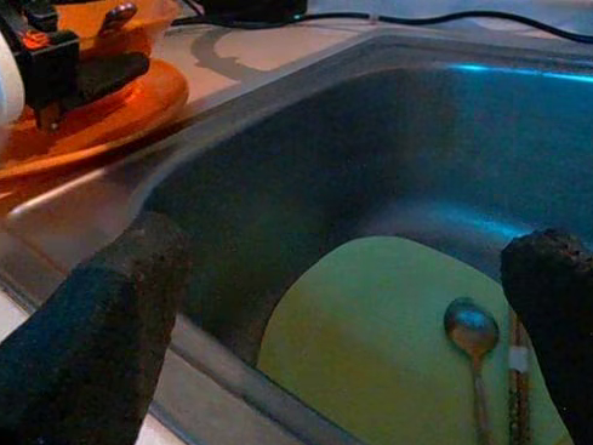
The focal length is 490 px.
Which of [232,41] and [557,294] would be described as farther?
[232,41]

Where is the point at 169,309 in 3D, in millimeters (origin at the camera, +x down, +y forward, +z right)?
(16, 90, -23)

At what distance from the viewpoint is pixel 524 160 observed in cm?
42.3

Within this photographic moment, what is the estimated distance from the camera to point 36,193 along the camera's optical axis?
0.924ft

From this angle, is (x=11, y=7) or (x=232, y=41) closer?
(x=11, y=7)

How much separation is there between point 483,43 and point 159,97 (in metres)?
0.297

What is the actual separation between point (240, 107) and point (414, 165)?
0.182m

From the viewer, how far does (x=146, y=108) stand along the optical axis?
1.206 feet

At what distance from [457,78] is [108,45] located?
0.949ft

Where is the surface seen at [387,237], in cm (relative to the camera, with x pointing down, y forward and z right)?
(1.4, 47.5, 9.0)

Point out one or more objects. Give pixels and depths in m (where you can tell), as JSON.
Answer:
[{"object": "green plate", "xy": [380, 347]}, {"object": "spoon", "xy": [473, 341], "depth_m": 0.380}]

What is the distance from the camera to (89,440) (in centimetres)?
6.5

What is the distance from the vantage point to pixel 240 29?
1.943 feet

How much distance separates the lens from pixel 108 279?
7.5cm

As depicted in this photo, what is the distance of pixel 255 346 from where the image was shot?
40.3 cm

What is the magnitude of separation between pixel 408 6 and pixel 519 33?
0.128 m

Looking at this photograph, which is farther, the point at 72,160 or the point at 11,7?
the point at 72,160

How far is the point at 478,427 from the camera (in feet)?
1.034
